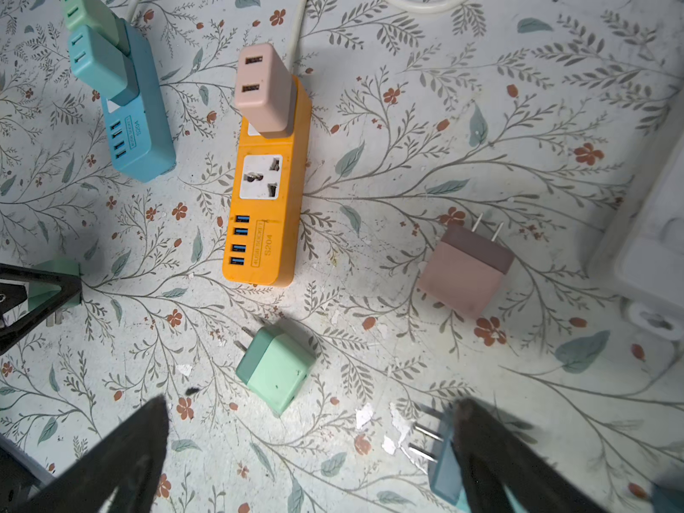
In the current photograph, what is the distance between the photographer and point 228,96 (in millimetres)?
271

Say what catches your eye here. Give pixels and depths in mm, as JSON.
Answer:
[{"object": "orange power strip", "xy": [267, 200], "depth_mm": 216}, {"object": "blue plug", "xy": [442, 470], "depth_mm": 177}]

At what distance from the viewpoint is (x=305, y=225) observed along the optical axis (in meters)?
0.240

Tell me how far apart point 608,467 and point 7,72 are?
0.740 m

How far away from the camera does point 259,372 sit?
20.4 cm

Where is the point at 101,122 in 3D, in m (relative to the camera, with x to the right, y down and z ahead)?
(-0.279, -0.146, 0.302)

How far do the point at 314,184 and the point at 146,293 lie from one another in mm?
191

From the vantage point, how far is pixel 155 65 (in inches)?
11.61

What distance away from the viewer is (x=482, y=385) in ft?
0.664

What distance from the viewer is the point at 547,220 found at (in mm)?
206

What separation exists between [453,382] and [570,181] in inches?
5.82

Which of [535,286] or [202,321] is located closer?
[535,286]

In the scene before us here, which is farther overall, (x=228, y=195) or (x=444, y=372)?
(x=228, y=195)

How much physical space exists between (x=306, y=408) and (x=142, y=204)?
24.6 centimetres

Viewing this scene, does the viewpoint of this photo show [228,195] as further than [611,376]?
Yes

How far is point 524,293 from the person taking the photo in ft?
0.669

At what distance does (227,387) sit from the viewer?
236mm

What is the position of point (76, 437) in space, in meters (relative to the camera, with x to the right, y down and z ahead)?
(-0.262, 0.167, 0.260)
